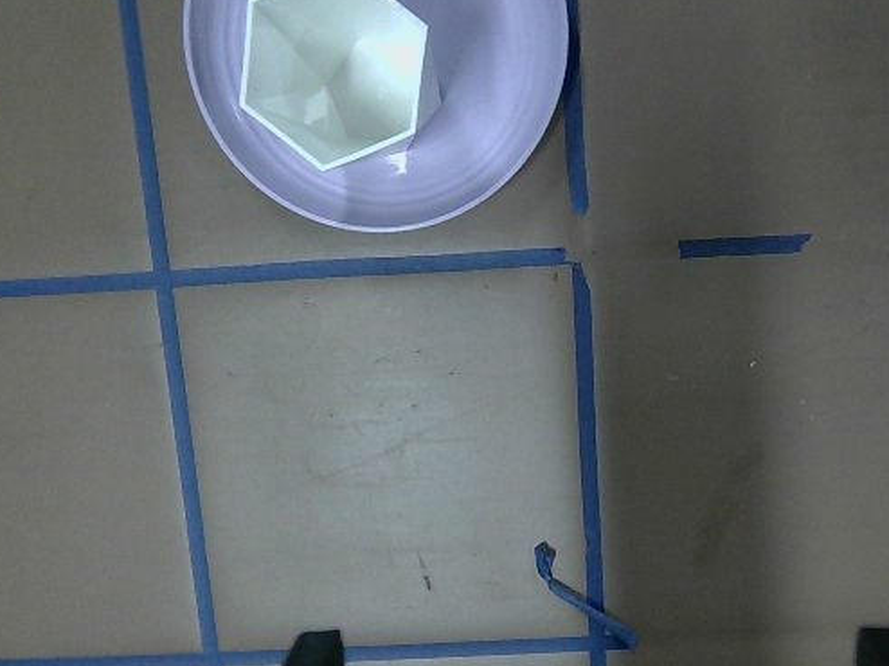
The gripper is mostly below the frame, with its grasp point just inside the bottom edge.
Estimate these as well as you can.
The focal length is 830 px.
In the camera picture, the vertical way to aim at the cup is up.
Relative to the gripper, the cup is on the left.
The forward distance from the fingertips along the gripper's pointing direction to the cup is 30.8 centimetres.
